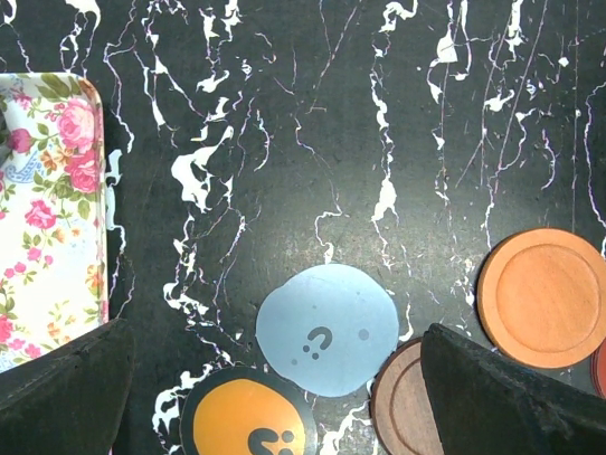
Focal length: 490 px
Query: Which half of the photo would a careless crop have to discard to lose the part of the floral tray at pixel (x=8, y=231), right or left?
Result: left
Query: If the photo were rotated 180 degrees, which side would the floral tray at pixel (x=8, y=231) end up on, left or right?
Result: right
